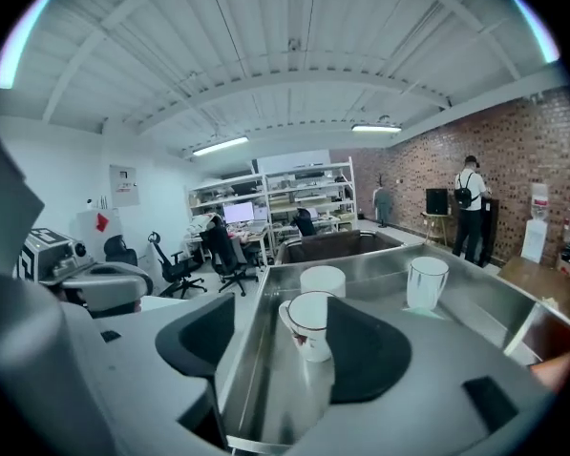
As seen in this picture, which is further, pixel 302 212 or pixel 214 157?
pixel 214 157

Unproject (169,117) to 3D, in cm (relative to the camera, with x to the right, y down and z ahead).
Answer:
(-163.9, -158.1, 139.1)

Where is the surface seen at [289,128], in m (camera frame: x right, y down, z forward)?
(0.119, -2.234, 2.842)

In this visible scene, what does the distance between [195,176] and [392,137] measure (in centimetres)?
565.3

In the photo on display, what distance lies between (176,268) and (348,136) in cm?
468.4

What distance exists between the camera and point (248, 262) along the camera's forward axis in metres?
2.06

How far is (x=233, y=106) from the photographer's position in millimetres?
1838

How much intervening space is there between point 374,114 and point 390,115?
16.60 inches

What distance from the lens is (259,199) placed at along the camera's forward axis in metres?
3.34

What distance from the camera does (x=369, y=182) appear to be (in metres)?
4.82

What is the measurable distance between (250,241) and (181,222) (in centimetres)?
196.9

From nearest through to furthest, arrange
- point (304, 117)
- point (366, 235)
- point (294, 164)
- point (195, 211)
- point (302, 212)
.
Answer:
point (366, 235) → point (302, 212) → point (304, 117) → point (195, 211) → point (294, 164)

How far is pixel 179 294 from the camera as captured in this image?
2076 millimetres

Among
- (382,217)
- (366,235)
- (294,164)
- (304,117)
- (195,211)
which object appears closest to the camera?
(366,235)

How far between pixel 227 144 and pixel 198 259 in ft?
8.70

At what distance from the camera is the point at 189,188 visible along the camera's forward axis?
3139mm

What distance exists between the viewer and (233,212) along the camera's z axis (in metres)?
2.78

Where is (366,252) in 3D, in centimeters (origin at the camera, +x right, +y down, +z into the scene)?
(37.2, 11.2, 60.9)

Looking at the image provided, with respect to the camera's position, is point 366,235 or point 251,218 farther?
point 251,218

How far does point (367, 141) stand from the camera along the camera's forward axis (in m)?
3.29

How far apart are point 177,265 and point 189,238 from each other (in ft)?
3.63

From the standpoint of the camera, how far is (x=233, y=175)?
469.2 centimetres

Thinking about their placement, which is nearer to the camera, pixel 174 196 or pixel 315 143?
pixel 174 196
